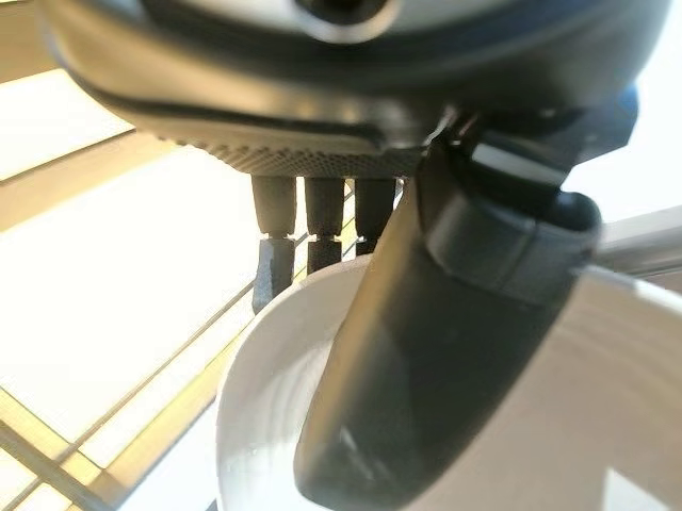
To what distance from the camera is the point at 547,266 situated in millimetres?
56

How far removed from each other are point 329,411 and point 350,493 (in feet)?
0.076

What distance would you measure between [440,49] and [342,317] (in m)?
0.094

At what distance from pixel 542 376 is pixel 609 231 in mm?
143

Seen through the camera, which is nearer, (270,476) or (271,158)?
(271,158)

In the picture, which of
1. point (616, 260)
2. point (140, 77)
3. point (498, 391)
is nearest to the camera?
point (140, 77)

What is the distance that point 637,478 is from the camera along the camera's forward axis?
4.26 inches

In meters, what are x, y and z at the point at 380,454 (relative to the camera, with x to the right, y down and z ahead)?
(0.007, 0.046, 0.083)

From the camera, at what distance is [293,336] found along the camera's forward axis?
13.2 cm

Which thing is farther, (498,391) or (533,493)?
(533,493)

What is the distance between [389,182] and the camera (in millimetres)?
108

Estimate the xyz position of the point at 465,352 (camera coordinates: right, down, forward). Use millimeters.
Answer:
(23, 17, 67)

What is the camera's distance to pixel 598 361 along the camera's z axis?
101mm

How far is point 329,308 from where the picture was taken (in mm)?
121

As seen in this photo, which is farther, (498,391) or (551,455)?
(551,455)

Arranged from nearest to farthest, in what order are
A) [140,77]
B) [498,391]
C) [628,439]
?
[140,77], [498,391], [628,439]

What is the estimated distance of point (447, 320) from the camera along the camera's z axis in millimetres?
65

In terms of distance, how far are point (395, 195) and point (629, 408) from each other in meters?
0.104

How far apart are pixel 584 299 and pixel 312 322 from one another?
9.1 centimetres

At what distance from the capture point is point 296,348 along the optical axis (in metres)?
0.136

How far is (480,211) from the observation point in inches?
2.11

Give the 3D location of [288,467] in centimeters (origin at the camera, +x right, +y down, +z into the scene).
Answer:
(-2.8, 8.3, 14.0)

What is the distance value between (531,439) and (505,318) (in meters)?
0.084
